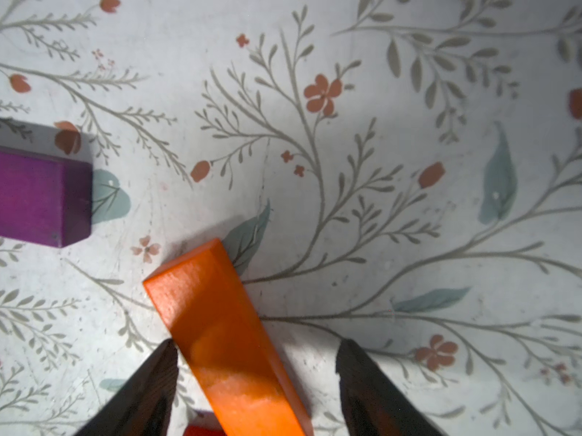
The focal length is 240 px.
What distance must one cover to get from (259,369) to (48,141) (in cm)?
11.4

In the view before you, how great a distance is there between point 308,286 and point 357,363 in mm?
30

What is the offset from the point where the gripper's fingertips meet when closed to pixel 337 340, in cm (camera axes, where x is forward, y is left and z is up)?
(1.1, -3.0, 0.1)

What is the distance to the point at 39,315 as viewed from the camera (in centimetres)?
9.5

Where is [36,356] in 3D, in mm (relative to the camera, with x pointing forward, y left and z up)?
(99, 117, -60)

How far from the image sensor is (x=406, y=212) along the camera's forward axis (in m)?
0.098

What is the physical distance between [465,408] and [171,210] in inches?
5.74

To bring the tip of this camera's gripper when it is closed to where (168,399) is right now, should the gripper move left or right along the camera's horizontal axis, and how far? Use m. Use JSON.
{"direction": "left", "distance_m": 0.032}

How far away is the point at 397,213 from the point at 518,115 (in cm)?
5.0

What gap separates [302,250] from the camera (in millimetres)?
98

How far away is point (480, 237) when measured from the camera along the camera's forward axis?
0.102 m

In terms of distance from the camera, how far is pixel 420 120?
0.303 feet

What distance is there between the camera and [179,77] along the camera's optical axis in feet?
0.272

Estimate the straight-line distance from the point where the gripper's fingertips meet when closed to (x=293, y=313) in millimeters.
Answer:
19

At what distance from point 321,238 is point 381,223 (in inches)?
0.91

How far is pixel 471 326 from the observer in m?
0.109

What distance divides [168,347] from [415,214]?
0.336ft

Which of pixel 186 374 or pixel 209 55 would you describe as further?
pixel 186 374

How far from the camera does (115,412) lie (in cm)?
5.8

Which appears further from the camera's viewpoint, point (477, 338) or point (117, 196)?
point (477, 338)

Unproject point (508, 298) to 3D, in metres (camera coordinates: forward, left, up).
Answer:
(0.107, -0.083, -0.029)

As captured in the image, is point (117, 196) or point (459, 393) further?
point (459, 393)

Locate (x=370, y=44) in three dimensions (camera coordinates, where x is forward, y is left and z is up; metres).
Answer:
(0.086, -0.027, 0.055)

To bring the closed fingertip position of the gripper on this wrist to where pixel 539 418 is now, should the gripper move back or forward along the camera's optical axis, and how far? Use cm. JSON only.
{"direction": "forward", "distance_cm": 2.3}

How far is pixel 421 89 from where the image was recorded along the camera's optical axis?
0.090 meters
